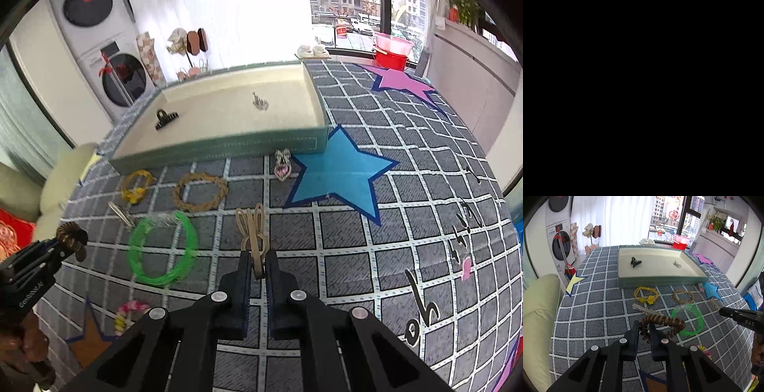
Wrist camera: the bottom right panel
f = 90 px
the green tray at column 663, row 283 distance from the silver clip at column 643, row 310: 9.6 centimeters.
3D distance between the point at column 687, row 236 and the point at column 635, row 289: 239.3 centimeters.
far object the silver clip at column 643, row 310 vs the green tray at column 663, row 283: The green tray.
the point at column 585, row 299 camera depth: 18.9 centimeters.
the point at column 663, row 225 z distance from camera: 151.2 centimeters.
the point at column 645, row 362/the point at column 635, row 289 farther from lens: The point at column 635, row 289.
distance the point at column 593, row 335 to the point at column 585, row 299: 9.3 centimeters.
